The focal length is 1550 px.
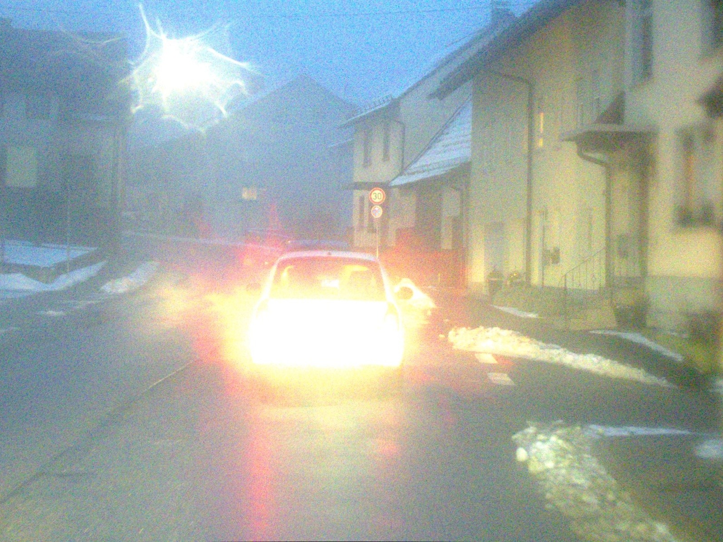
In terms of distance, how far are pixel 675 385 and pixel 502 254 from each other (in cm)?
2549

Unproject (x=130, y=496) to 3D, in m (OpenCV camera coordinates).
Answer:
(-1.38, 1.34, 9.23)

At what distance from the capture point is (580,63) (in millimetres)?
34049

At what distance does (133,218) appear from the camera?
65.5 metres

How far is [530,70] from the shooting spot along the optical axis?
3934 cm

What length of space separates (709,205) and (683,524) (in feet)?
55.8

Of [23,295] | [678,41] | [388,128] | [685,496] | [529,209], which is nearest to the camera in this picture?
[685,496]

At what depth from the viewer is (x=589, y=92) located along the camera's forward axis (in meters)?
33.2

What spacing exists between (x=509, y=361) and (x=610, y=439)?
387 inches

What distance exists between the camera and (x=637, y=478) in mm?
9699

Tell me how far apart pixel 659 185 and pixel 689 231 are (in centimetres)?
278

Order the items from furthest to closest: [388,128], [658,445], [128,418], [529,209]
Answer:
[388,128]
[529,209]
[128,418]
[658,445]

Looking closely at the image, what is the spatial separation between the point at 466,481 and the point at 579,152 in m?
24.7

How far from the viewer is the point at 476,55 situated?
2243 inches

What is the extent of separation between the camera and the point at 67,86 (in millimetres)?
64995

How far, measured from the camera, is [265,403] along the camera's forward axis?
15.0 meters

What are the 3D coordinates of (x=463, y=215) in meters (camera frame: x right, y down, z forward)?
(3.24, -1.75, 49.19)

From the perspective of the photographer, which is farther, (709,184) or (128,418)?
(709,184)

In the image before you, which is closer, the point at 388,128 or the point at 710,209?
the point at 710,209

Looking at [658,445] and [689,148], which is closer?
[658,445]

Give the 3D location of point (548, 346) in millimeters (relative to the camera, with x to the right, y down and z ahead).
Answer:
(2625, 1051, 21748)

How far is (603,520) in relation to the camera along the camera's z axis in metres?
8.63

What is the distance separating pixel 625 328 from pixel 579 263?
6.58 metres
